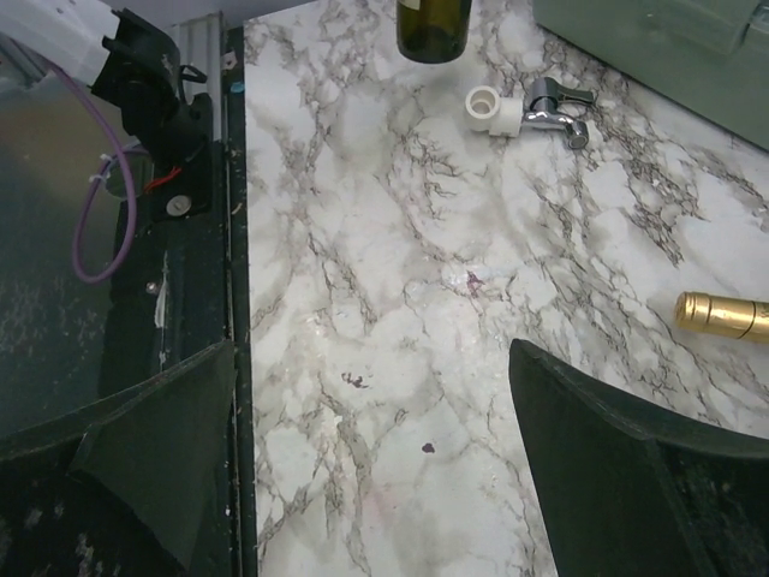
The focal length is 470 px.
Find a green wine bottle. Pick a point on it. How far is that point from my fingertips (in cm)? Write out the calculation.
Where the fingertips would meet: pixel (369, 353), depth ≈ 14.9 cm
Green wine bottle: pixel (430, 24), depth ≈ 44.7 cm
Ahead = object depth - fingertip depth = 44.7 - 14.9 = 29.8 cm
Right of the fingertips ≈ 4.6 cm
Down from the fingertips ≈ -27.5 cm
Distance = √(ahead² + right² + down²) = √(29.8² + 4.6² + (-27.5)²) = 40.8 cm
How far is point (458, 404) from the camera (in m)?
0.371
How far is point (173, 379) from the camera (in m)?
0.111
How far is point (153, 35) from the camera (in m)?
0.459
